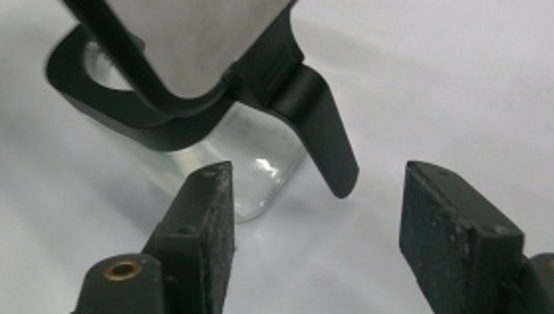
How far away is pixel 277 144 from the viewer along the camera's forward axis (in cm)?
21.6

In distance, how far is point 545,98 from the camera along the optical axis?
188 millimetres

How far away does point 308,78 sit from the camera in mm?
134

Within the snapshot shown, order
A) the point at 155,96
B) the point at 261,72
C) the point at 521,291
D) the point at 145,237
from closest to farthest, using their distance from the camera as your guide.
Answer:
the point at 521,291 → the point at 155,96 → the point at 261,72 → the point at 145,237

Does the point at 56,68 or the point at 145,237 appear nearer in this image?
the point at 56,68

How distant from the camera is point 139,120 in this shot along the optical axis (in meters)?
0.13

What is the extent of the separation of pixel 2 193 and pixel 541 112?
285mm

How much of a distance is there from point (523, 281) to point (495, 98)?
0.484ft

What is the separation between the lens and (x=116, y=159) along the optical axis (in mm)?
241

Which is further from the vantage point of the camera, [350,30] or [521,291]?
[350,30]

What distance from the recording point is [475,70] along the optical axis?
206mm

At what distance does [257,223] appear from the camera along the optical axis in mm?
196

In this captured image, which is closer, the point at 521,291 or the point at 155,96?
the point at 521,291

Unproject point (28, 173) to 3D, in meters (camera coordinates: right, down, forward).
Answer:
(-0.146, 0.010, 0.255)

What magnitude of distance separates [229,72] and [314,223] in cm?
9.5

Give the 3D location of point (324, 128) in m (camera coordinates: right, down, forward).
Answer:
(0.016, -0.009, 0.141)

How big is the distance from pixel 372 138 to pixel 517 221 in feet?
0.23

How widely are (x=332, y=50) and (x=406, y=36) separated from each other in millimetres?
39

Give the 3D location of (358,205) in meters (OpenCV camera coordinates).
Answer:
(0.035, 0.021, 0.186)

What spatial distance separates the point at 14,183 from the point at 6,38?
147mm

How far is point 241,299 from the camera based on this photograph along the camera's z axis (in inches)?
7.03

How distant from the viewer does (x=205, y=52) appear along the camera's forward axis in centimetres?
10.3

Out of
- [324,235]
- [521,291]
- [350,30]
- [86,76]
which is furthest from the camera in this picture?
[350,30]
